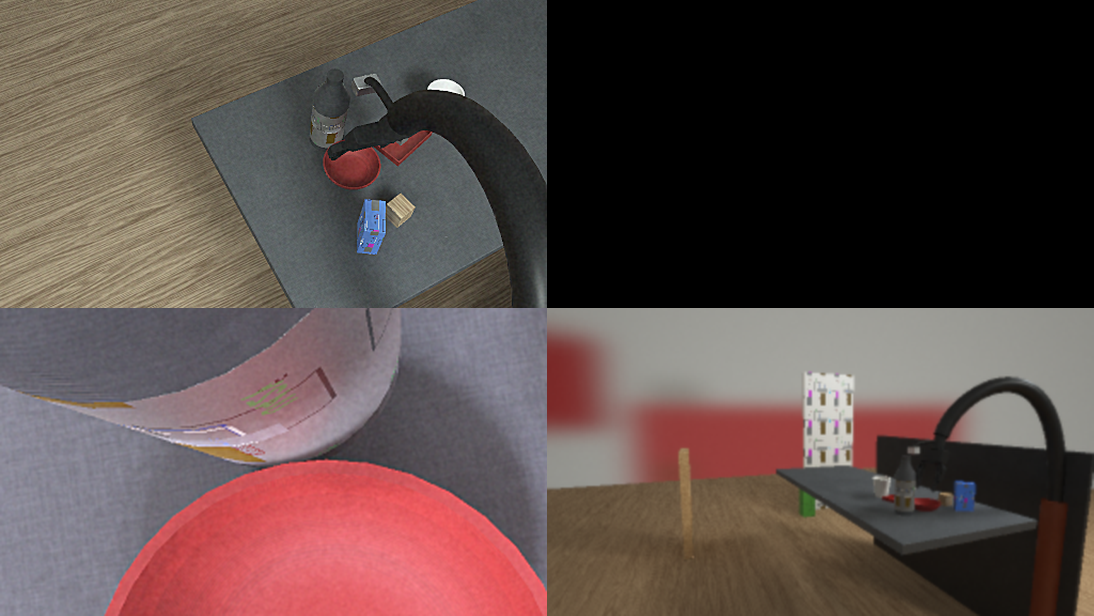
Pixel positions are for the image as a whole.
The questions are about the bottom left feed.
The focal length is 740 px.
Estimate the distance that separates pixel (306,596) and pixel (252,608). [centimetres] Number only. 1.5
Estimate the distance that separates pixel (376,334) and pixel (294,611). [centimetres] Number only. 9.5
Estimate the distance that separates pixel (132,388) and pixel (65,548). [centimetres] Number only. 14.3
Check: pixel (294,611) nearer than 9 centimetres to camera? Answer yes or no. No
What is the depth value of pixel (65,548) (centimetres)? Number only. 21.3
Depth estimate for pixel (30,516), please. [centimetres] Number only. 21.5
